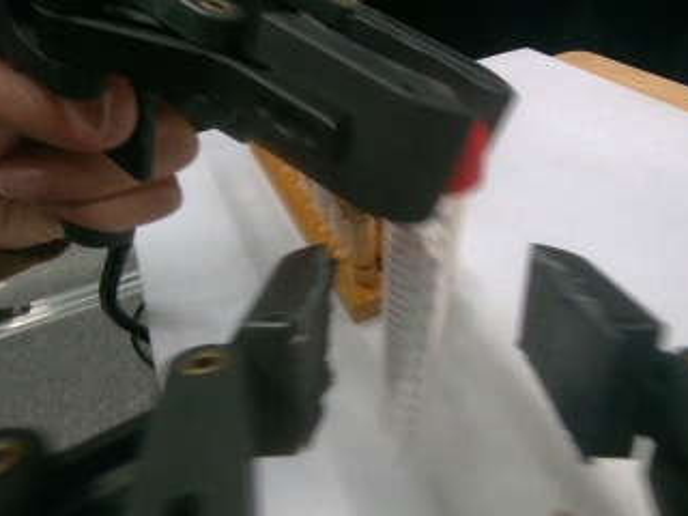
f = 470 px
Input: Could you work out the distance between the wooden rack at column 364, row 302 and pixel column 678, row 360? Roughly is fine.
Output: Around 8 in
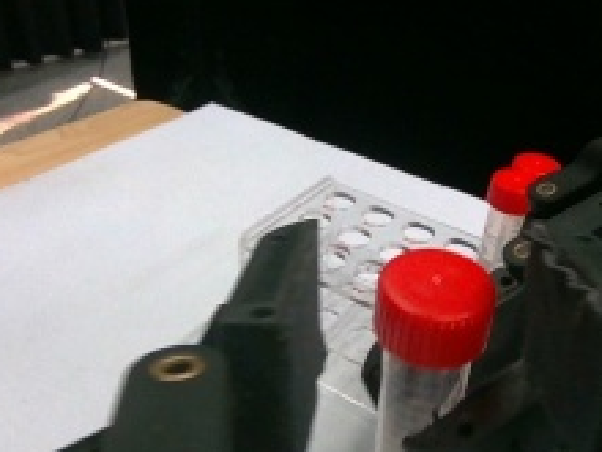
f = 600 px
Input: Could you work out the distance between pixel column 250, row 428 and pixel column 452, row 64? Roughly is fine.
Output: Around 39 in
